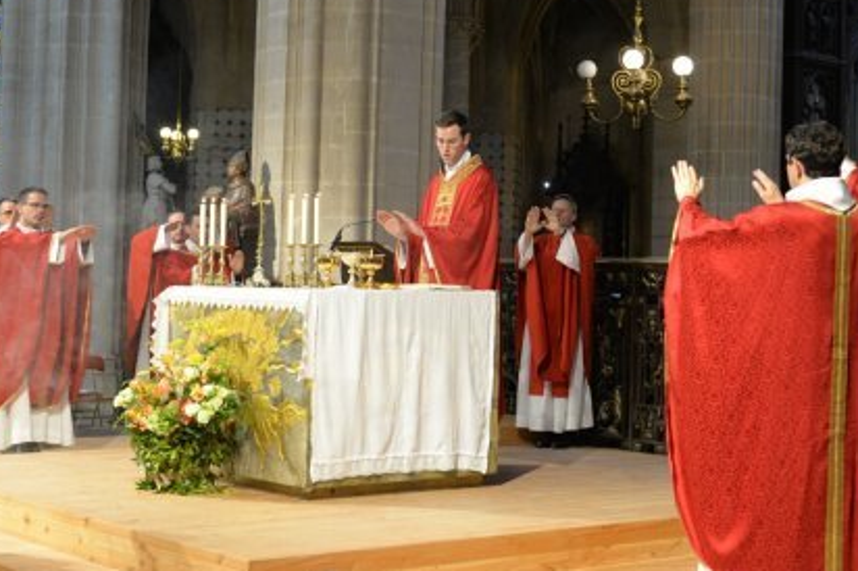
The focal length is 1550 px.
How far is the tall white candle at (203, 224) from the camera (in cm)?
827.0
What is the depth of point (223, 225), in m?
8.203
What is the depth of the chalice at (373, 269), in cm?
785.2
